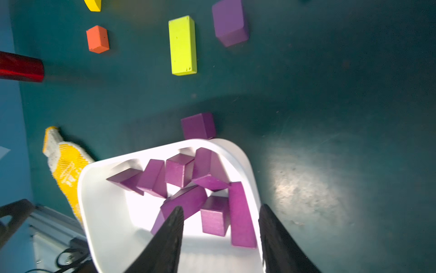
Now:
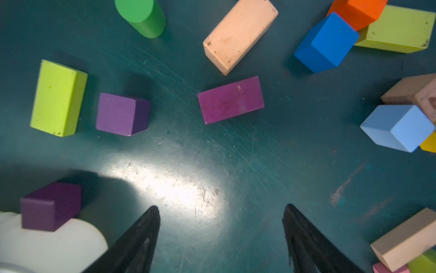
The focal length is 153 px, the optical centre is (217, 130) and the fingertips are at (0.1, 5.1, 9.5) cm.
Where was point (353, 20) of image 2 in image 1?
out of view
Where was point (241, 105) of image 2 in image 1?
out of view
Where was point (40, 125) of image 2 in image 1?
[177, 69]
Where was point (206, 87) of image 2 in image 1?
out of view
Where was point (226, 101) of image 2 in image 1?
out of view
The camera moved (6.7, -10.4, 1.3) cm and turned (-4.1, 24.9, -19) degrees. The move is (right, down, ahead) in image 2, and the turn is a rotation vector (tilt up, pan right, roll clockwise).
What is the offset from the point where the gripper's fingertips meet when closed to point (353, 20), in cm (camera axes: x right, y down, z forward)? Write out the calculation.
Match in image 1: out of view, so can't triangulate
Depth by eye ≈ 13.2 cm
Right of the camera ≈ 11.8 cm
Down from the camera ≈ -8.8 cm
Offset = (right, down, depth) - fingertips = (11.8, -8.8, 13.2) - (0.1, 5.1, 9.5) = (11.7, -13.9, 3.7) cm
Between the fingers? no
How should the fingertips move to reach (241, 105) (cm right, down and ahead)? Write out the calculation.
Match in image 1: out of view, so can't triangulate
Depth by eye ≈ 14.4 cm
Right of the camera ≈ 2.2 cm
Down from the camera ≈ -2.1 cm
Offset = (right, down, depth) - fingertips = (2.2, -2.1, 14.4) - (0.1, 5.1, 9.5) = (2.1, -7.2, 4.9) cm
Between the fingers? no
